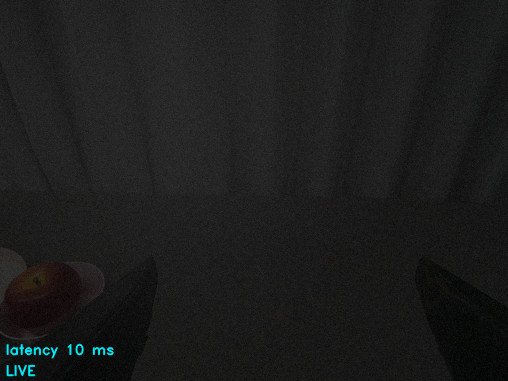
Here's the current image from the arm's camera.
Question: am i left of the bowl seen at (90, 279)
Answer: no

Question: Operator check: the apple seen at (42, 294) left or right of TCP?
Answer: left

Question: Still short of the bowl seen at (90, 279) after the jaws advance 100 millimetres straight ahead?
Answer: yes

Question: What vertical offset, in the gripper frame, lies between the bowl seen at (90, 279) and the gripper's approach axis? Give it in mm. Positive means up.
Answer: -253

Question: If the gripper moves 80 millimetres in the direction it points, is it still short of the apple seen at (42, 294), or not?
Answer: yes

